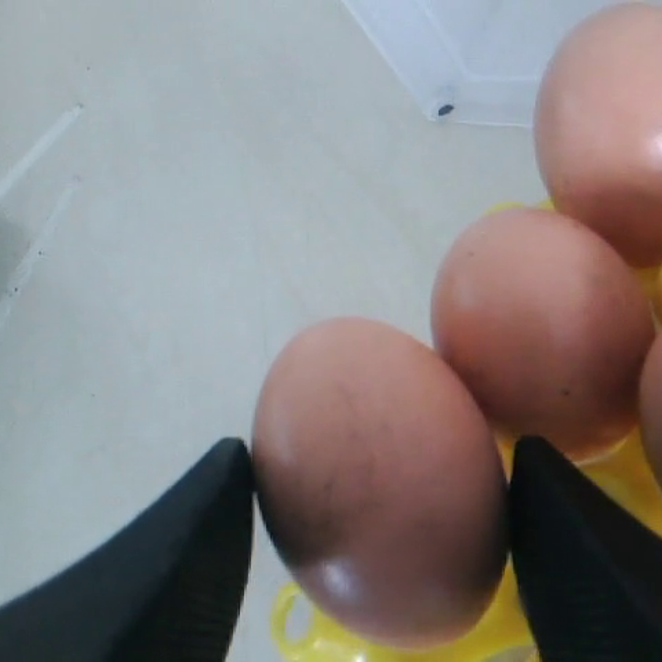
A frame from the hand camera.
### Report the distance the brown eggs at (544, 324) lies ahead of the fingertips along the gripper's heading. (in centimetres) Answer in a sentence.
Projected onto the approach axis, the distance from the fingertips to the brown eggs at (544, 324) comes to 1.0 centimetres.

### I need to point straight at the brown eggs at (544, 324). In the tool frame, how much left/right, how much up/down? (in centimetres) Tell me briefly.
Shift 2.8 centimetres right and 2.6 centimetres up.

